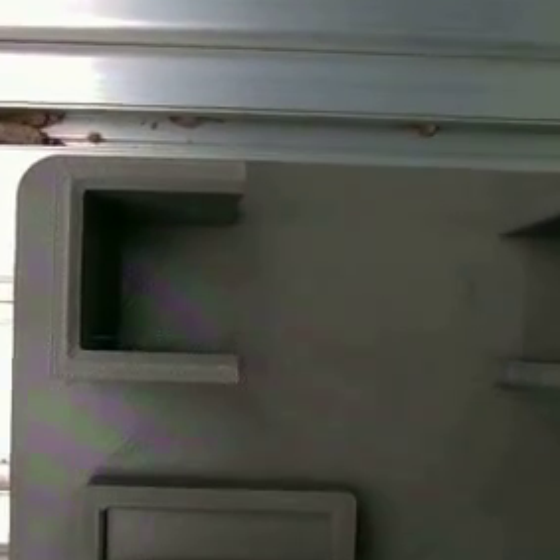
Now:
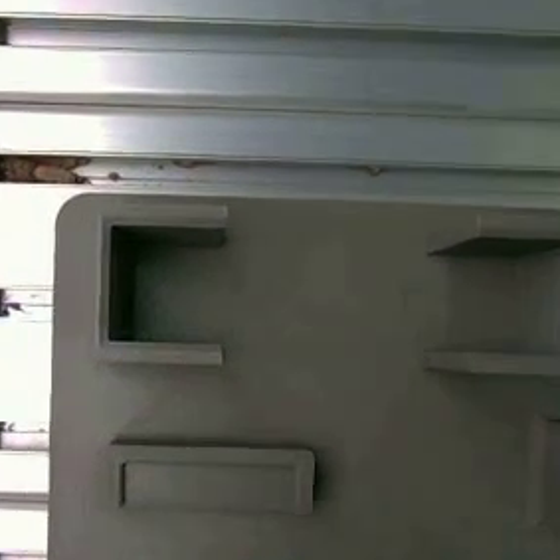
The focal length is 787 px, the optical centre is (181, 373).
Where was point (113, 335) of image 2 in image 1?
[88, 340]
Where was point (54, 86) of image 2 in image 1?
[16, 18]
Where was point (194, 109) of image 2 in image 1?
[198, 49]
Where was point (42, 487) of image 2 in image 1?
[1, 537]
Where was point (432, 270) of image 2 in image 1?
[506, 256]
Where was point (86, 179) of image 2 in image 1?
[59, 140]
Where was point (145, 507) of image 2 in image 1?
out of view
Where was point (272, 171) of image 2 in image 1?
[297, 128]
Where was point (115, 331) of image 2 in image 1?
[91, 335]
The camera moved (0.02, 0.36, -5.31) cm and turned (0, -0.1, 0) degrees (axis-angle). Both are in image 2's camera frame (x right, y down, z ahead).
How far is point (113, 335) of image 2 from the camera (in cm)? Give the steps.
Same point in image 1: (88, 340)
Lens distortion: small
Without the rotation = (88, 340) rotated by (0, 0.1, 0) degrees = (89, 340)
Parallax in x = 89 - 113 = -24 px
Pixels from centre = 89 - 181 = -92 px
Depth = (focal length × move right - pixels from centre × move ahead) / parallax = (787 × 0.02 - (-92) × (-5.31)) / (-24) = (15.74 - 488.52) / (-24) = -472.78 / (-24) = 19.7 cm
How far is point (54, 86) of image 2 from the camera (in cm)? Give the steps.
Same point in image 1: (16, 18)
Lens distortion: small
Without the rotation = (16, 18) rotated by (0, 0.1, 0) degrees = (17, 18)
Parallax in y = 18 - 86 = -68 px
Pixels from centre = 18 - 373 = -355 px
Depth = (focal length × move down - pixels from centre × move ahead) / parallax = (787 × 0.36 - (-355) × (-5.31)) / (-68) = (283.32 - 1885.05) / (-68) = -1601.73 / (-68) = 23.6 cm
